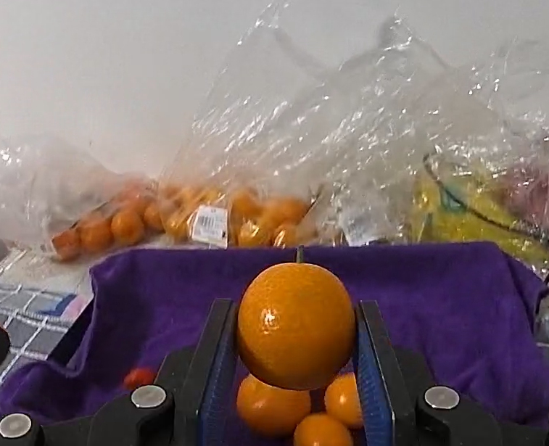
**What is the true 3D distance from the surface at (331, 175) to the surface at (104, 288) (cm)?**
23.5 cm.

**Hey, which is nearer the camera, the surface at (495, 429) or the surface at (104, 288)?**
The surface at (495, 429).

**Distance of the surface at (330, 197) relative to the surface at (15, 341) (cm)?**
33.8 cm.

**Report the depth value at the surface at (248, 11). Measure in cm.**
43.9 cm.

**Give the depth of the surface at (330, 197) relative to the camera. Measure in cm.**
41.7 cm.

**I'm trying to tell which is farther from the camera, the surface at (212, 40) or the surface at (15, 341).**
The surface at (212, 40).

